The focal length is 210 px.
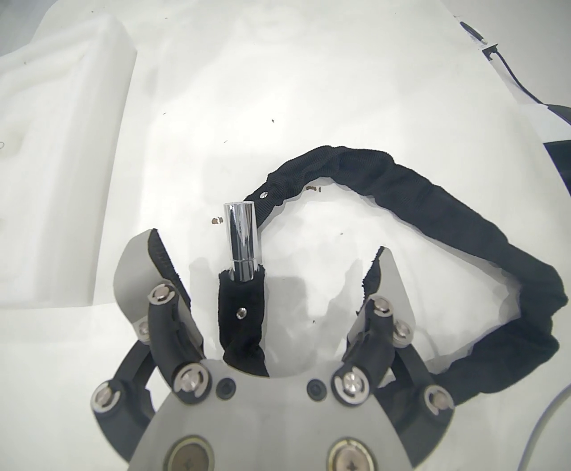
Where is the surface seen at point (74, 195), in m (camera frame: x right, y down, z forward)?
(-0.158, -0.035, 0.161)

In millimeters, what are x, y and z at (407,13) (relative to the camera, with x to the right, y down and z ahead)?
(155, -260, 220)

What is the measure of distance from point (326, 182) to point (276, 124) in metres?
0.075

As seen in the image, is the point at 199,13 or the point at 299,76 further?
the point at 199,13

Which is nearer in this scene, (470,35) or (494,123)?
(494,123)

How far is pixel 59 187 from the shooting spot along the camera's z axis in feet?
0.492

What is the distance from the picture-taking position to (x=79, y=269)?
0.160 m

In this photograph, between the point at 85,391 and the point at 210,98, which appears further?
the point at 210,98

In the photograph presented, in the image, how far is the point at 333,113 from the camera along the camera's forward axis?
0.192m

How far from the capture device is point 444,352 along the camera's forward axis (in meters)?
0.133

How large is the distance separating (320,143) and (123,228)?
0.613 feet

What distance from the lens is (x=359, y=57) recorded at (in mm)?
207

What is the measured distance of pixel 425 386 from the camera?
0.065 meters

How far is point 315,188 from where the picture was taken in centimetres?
17.3

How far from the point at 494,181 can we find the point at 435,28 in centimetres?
19.2

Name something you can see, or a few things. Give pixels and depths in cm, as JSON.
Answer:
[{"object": "lock", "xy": [446, 200], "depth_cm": 14.3}, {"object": "chrome pin", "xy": [240, 240], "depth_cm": 13.0}]

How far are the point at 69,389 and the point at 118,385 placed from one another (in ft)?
0.488

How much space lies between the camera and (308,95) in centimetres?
20.0
